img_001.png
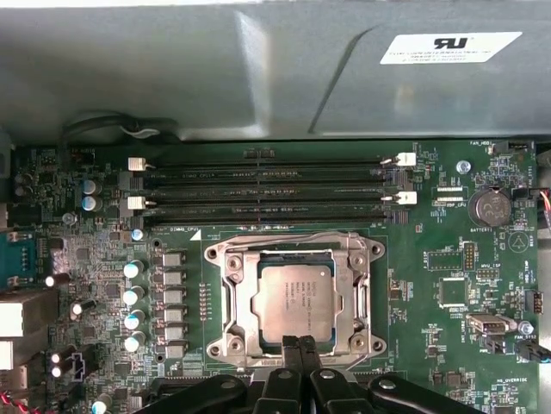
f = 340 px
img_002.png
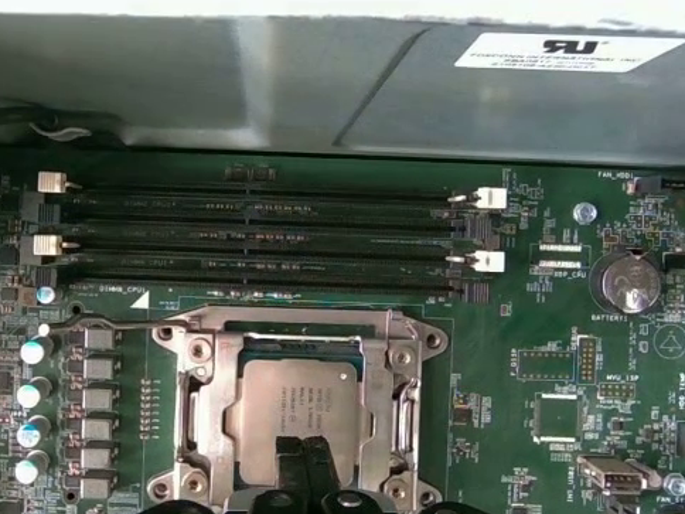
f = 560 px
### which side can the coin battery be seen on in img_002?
right

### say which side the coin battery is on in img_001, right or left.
right

